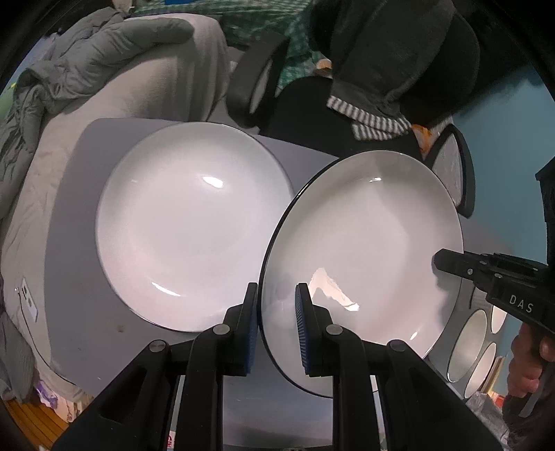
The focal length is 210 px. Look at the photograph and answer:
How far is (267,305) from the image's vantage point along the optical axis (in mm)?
112

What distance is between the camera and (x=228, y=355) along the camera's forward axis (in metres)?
0.070

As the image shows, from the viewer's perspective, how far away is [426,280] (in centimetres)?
14.0

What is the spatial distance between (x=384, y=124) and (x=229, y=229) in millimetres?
523

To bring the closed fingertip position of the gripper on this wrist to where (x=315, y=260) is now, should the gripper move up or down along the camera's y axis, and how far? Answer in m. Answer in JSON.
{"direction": "up", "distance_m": 0.019}

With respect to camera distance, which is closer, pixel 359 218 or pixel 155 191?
pixel 359 218

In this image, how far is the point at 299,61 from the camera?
980mm

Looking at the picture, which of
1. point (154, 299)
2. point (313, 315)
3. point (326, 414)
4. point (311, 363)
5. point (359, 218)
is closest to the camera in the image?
point (311, 363)

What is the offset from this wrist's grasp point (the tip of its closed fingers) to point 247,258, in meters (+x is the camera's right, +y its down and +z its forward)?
(-0.026, -0.014, 0.051)

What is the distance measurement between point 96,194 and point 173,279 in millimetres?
140

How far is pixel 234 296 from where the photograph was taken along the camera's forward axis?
169 millimetres

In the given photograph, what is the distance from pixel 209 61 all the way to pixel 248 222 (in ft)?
2.869

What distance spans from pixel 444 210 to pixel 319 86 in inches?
20.52

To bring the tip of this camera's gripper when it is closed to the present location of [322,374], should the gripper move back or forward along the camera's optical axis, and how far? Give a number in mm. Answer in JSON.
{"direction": "back", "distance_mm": 64}

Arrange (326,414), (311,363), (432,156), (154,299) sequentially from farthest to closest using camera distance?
(432,156) > (326,414) > (154,299) > (311,363)

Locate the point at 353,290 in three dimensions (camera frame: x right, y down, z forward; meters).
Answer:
(0.052, 0.038, 0.136)

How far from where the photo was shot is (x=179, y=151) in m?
0.168

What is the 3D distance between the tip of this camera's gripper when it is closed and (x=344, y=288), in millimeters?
45

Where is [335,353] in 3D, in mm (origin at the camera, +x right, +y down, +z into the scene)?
(22, 44, 69)

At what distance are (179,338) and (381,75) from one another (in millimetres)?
679

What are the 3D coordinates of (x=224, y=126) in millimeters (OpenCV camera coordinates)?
(-45, -91, 161)

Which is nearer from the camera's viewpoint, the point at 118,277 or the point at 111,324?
the point at 118,277

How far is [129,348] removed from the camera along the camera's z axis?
168mm

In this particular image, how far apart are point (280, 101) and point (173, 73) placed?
42.1cm

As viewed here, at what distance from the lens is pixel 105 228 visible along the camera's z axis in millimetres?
147

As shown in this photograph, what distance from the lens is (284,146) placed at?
0.692ft

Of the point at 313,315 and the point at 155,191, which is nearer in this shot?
the point at 313,315
